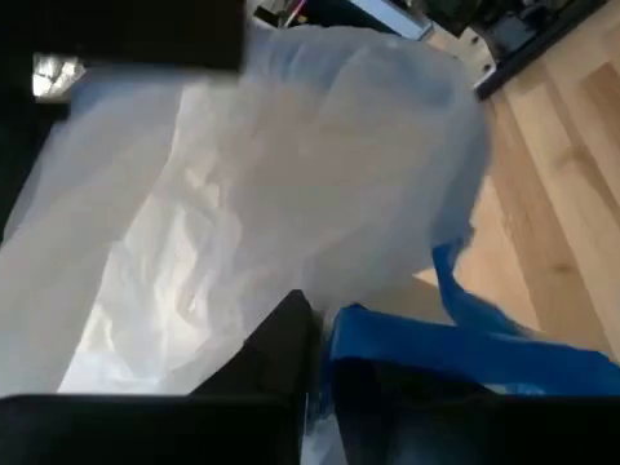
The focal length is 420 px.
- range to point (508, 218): 42.3 cm
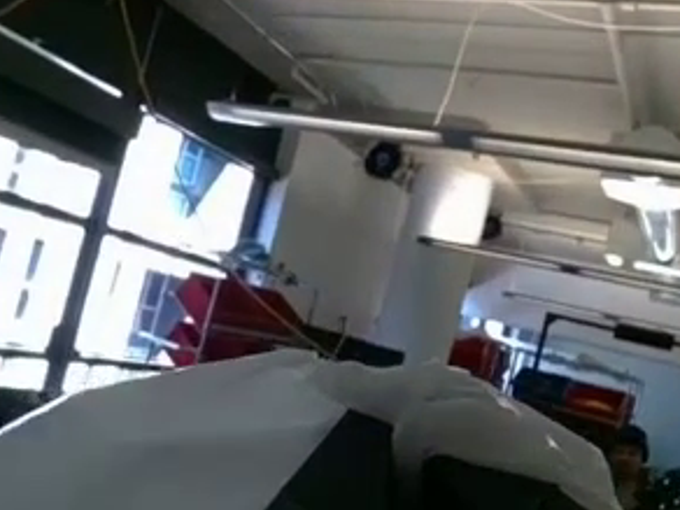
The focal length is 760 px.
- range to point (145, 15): 425.1 cm
